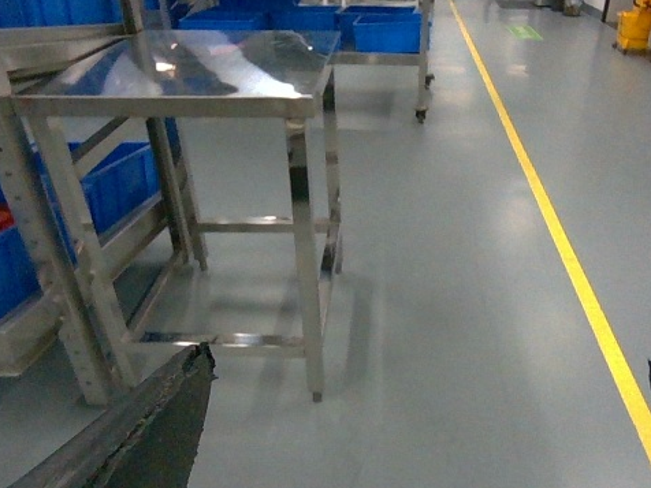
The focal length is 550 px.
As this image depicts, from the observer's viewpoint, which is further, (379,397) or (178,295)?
(178,295)

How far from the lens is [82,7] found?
1.425 m

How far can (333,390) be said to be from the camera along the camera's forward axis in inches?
56.64

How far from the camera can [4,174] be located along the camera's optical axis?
1069mm

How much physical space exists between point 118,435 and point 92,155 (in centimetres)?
123.1

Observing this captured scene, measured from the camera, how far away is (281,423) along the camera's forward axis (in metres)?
1.360

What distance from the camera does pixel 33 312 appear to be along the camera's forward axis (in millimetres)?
1205

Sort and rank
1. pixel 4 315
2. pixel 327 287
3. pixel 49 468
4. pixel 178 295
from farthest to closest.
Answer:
pixel 178 295 > pixel 327 287 > pixel 4 315 > pixel 49 468

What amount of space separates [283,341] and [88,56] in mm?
795

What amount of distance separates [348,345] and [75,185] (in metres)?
0.821

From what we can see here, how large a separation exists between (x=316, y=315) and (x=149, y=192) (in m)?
0.932

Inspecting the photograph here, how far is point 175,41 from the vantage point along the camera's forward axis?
4.663ft

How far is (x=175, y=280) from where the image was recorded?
1909 mm

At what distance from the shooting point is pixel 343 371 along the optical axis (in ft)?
4.909

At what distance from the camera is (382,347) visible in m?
1.570

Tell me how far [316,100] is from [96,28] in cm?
74.0

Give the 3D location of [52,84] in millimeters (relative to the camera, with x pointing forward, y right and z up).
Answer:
(1094, -517, 306)

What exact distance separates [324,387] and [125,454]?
142.1 cm

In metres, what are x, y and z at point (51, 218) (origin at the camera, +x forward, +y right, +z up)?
(1.160, -0.548, 0.053)

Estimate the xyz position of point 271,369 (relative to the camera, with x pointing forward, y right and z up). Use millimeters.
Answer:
(1520, -144, -342)

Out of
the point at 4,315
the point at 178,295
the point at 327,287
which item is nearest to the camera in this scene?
the point at 4,315

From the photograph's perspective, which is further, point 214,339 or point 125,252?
point 125,252
